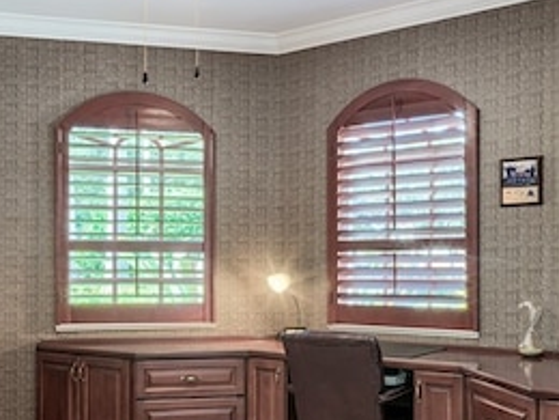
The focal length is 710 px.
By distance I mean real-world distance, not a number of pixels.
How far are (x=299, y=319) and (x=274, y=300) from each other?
0.22m

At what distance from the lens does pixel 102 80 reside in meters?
4.77

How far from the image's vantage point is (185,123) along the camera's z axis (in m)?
4.80

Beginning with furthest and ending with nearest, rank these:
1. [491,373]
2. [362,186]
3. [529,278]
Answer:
[362,186]
[529,278]
[491,373]

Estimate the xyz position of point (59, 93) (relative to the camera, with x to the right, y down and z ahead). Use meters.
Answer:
(-1.40, -0.72, 4.71)

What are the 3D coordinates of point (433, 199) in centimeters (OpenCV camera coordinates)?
(91, -5, 417)

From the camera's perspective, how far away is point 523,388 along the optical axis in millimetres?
2788

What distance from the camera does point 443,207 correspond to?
163 inches

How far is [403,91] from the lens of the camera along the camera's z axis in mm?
4356

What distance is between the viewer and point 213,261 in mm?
4757

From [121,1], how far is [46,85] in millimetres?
781

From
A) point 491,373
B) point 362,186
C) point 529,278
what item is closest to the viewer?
point 491,373

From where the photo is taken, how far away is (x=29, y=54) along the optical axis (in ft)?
15.4

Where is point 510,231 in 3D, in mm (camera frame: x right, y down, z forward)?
(1278, 124, 3884)

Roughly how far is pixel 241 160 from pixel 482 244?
1726 mm

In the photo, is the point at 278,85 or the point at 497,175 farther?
the point at 278,85

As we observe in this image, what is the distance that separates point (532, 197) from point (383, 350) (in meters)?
1.16

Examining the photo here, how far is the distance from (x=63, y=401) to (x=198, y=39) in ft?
8.07

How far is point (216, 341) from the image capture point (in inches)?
176

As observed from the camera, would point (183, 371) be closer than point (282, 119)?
Yes

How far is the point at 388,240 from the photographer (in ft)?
14.3

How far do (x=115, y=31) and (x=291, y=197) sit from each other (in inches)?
61.0

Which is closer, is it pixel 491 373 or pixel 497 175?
pixel 491 373
